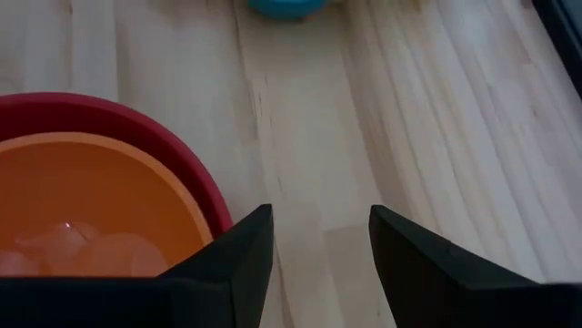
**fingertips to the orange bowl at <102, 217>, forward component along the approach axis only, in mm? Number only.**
103

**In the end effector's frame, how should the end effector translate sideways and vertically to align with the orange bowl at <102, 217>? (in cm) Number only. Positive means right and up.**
[-15.8, -6.2]

